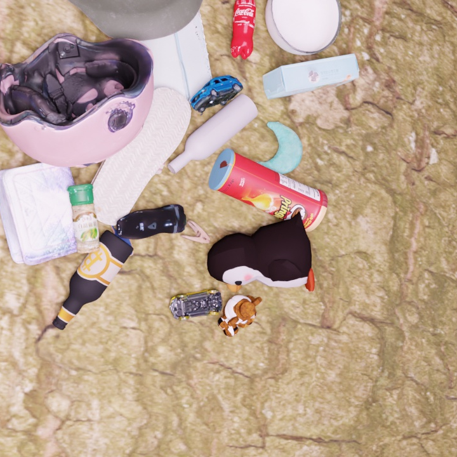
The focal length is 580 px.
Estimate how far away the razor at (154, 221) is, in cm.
101.1
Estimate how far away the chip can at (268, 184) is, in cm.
109.2
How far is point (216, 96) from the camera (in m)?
1.026
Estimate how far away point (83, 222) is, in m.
0.922
